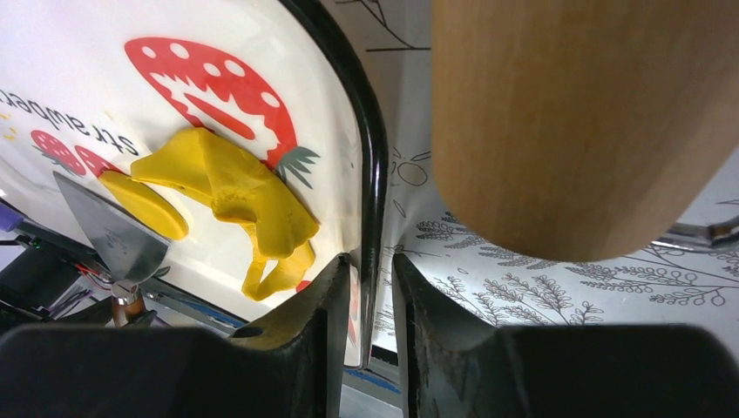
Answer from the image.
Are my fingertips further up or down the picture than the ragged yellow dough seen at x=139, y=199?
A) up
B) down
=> B
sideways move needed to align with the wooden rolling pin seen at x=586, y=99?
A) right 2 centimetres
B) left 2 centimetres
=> A
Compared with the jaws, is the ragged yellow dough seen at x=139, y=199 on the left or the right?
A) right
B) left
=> B
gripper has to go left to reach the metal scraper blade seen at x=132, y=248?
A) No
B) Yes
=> B
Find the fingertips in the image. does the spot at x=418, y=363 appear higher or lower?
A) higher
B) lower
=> B
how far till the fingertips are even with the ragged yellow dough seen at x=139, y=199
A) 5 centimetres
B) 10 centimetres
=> A
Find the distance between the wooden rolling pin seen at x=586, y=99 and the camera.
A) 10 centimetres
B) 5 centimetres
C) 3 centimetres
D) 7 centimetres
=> C
